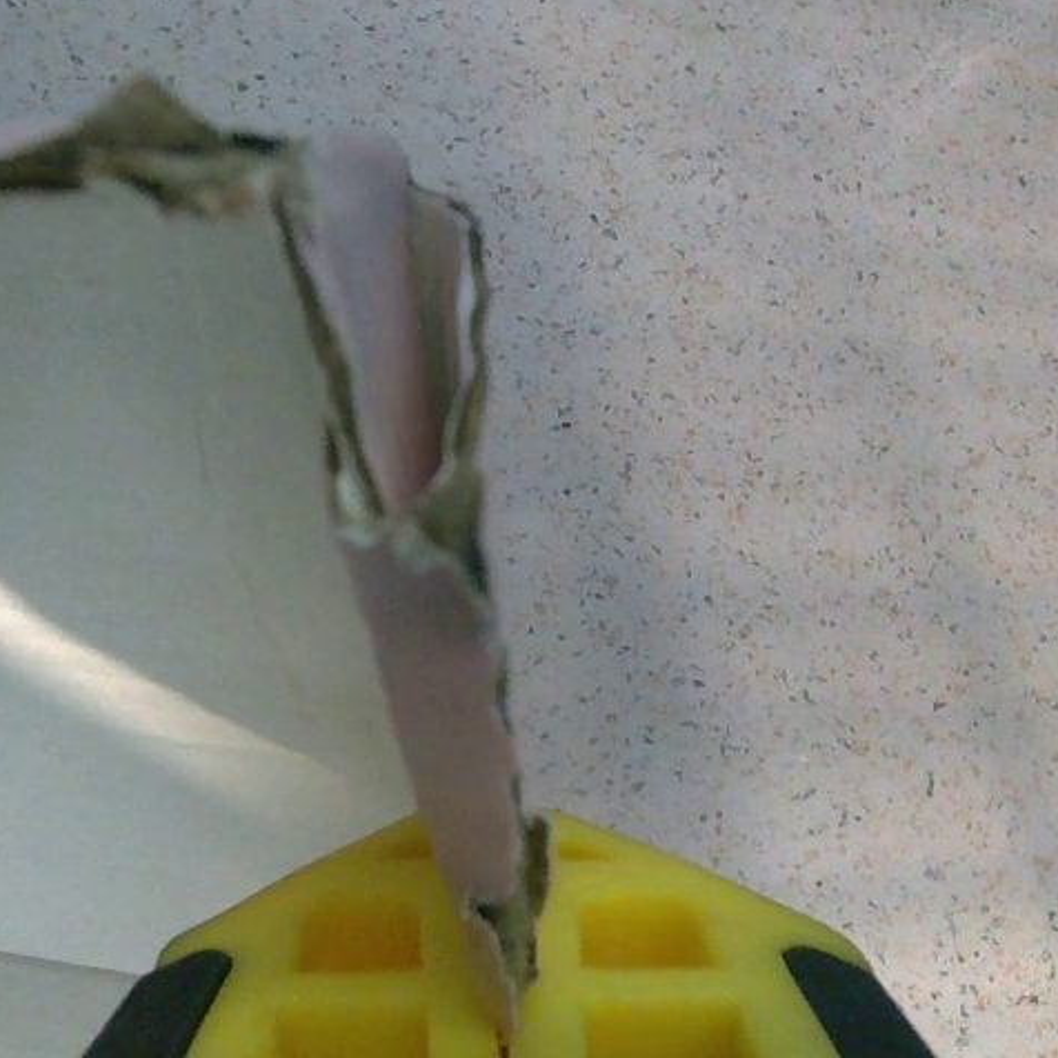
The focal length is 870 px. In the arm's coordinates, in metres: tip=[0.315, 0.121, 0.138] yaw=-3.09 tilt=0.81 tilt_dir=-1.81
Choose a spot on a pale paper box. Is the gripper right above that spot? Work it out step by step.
Pale paper box: pixel (23, 547)
Going straight down, the gripper lands at: (351, 833)
Error right in the image ~ -0.083 m
Error up in the image ~ 0.066 m
Image right, in the arm's axes = (cos(yaw), sin(yaw)) = (cos(-3.09), sin(-3.09)) = (-0.999, -0.052)
Image up, in the arm's axes = (-sin(yaw), cos(yaw)) = (0.052, -0.999)
Move = error right * image right + error up * image up = -0.083 * (-0.999, -0.052) + 0.066 * (0.052, -0.999) = (0.086, -0.062) m
Target = tip + move = (0.315, 0.121) + (0.086, -0.062) = (0.401, 0.059) m
Distance to move = sqrt(0.086**2 + (-0.062)**2) = 0.106 m
Lined up (within 0.02 m)? 0.106 >= 0.02, so no
